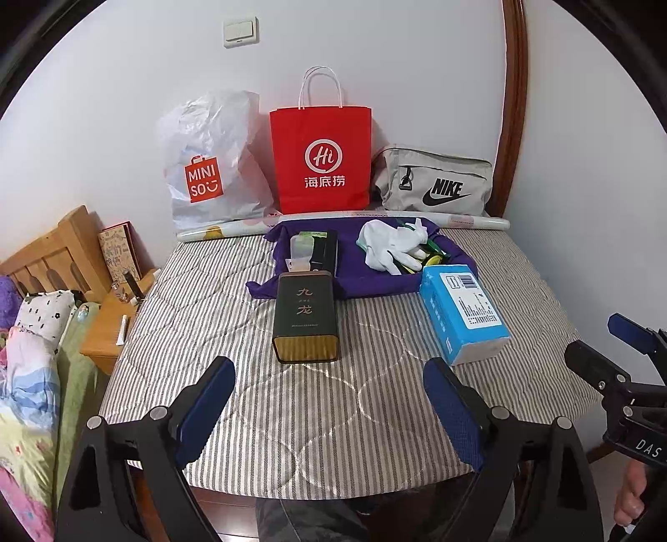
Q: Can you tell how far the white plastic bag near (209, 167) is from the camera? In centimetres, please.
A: It's roughly 46.1 centimetres from the lens.
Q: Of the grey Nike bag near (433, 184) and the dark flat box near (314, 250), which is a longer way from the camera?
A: The grey Nike bag, it's more distant.
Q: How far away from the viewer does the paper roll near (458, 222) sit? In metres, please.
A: 0.581 metres or so.
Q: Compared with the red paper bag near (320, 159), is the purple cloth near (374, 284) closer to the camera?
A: yes
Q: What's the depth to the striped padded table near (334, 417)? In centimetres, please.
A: It's about 28.1 centimetres away.
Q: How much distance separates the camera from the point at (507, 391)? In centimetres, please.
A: It's 28.5 centimetres away.
